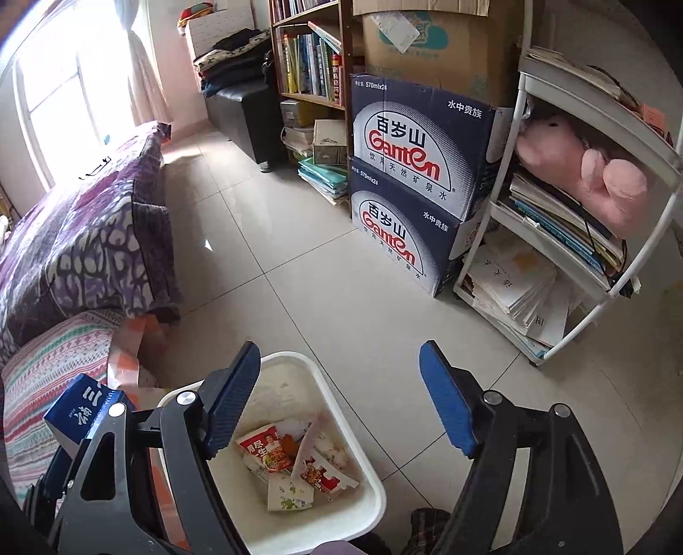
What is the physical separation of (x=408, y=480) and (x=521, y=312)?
0.418 metres

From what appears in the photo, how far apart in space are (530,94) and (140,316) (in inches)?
33.11

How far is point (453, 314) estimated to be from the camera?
60.0 cm

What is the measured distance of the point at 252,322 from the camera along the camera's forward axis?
0.614 metres

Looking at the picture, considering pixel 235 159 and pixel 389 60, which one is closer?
pixel 389 60

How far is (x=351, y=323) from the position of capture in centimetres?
60.4

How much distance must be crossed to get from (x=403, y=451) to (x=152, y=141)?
4.271 feet

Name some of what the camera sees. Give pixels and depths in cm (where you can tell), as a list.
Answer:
- blue carton (81, 406)
- paper cup (290, 491): 33.7 cm
- red snack wrapper (265, 453): 36.0 cm

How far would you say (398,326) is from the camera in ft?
1.939

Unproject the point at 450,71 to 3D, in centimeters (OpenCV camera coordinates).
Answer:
(18.2, -34.6, 30.6)

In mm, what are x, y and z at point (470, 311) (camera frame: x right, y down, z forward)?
(321, 81, 600)

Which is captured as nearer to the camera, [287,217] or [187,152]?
[287,217]

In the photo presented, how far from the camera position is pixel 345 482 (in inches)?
13.89

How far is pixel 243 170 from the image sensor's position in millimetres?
1133

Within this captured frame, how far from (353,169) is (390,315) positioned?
38.8 centimetres

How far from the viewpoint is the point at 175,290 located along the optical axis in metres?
0.482

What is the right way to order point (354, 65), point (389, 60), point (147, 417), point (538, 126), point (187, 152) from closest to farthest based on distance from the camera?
point (147, 417), point (538, 126), point (389, 60), point (354, 65), point (187, 152)

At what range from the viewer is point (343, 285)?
0.674m
